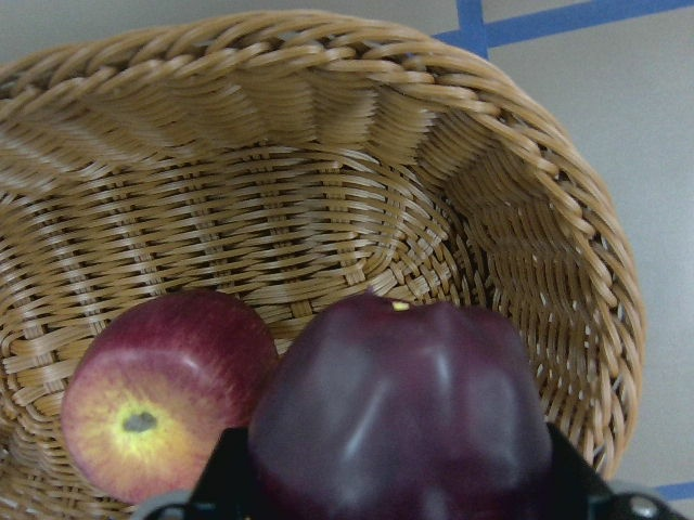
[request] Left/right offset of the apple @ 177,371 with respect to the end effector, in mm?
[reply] left: 68 mm
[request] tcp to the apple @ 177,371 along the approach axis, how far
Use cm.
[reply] roughly 0.8 cm
